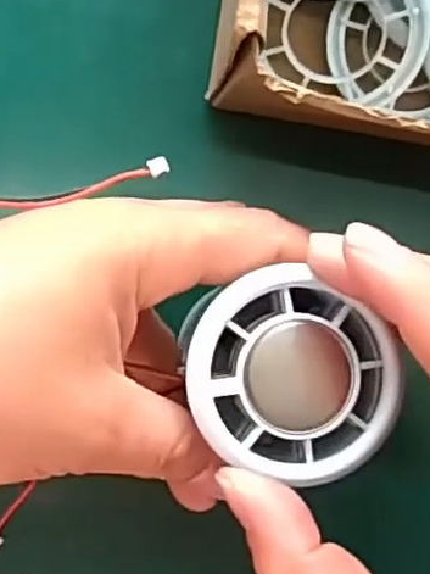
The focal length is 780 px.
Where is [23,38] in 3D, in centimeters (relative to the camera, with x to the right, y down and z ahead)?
(-6.5, -8.4, 25.3)

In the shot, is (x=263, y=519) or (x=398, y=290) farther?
(x=263, y=519)

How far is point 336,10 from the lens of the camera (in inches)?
10.14

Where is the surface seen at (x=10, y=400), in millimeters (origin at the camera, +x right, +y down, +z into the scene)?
(-47, 25, 177)

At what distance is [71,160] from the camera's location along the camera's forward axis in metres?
0.262

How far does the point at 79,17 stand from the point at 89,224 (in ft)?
0.326

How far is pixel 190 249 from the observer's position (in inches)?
7.93

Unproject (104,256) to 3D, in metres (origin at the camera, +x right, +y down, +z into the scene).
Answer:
(-0.027, -0.008, 0.188)

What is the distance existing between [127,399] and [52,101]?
114mm

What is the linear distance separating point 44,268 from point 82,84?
0.099 m

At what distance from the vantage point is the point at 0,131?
0.834ft

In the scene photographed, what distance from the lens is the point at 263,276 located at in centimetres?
20.9

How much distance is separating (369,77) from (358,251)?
0.108 metres

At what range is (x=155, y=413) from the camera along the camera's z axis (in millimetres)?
206

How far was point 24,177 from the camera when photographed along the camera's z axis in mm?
259

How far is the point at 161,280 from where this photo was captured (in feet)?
0.652

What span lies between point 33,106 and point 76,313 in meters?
0.103

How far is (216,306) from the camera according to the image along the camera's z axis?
20.7cm
